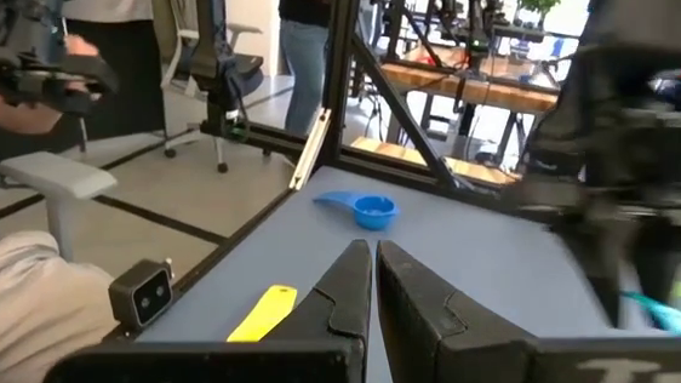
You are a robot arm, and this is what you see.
Q: Is the surface at (x=83, y=292) at less than 87 centimetres from the camera? (Y/N)
A: Y
Q: what depth is the surface at (x=35, y=348) at
Use centimeters.
A: 46.5 centimetres
Q: What's the distance between the surface at (x=451, y=263) and the surface at (x=313, y=314)? Use centimeters.
A: 47.6 centimetres
Q: Identify whichever of the surface at (x=451, y=263) and the surface at (x=313, y=314) lies farther from the camera.
A: the surface at (x=451, y=263)
Q: Depth reading at the surface at (x=435, y=133)? Use centimeters.
A: 324.7 centimetres
Q: Which is farther out, the surface at (x=518, y=87) or the surface at (x=316, y=204)?
A: the surface at (x=518, y=87)
Q: What is the Euclidean distance between the surface at (x=518, y=87) and the surface at (x=83, y=292)? Use centimeters.
A: 167.9 centimetres
